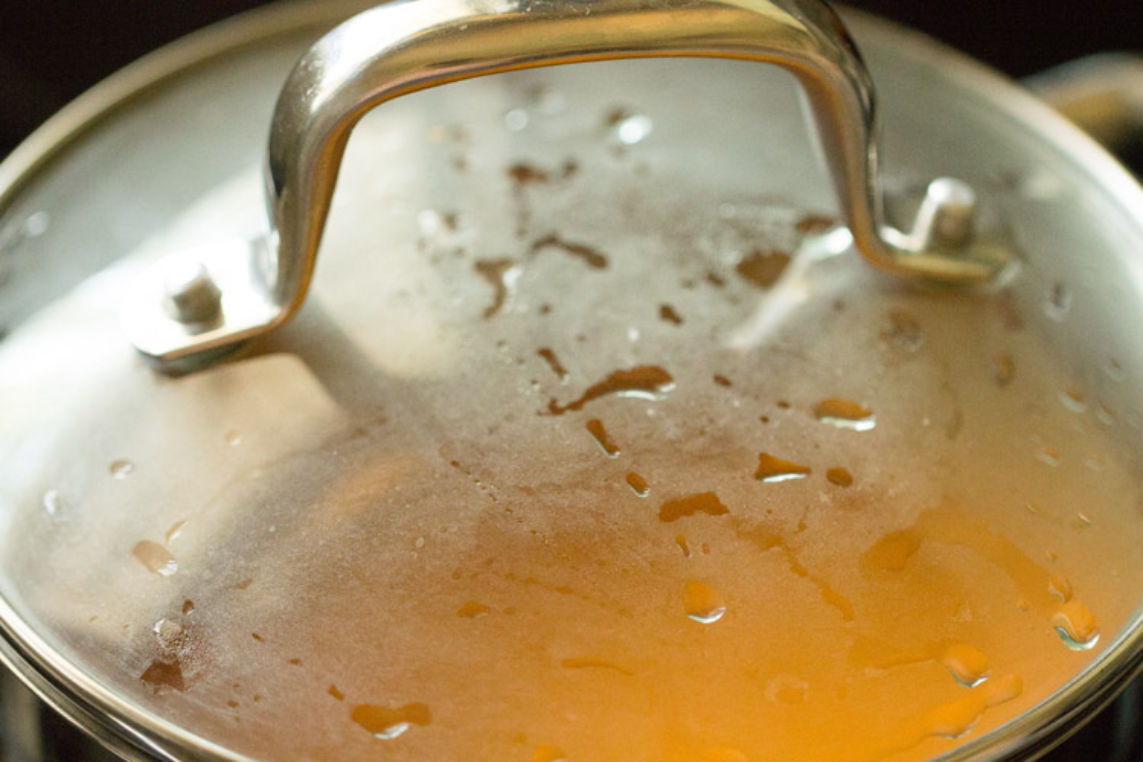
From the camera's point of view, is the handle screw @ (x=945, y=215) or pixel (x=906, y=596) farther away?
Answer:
the handle screw @ (x=945, y=215)
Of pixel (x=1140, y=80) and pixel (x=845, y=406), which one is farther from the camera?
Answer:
pixel (x=1140, y=80)
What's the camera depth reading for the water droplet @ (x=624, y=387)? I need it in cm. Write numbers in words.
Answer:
twenty centimetres
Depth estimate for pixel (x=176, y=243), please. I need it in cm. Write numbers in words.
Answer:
twenty-two centimetres
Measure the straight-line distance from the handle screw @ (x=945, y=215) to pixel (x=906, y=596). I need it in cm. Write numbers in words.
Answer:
six centimetres
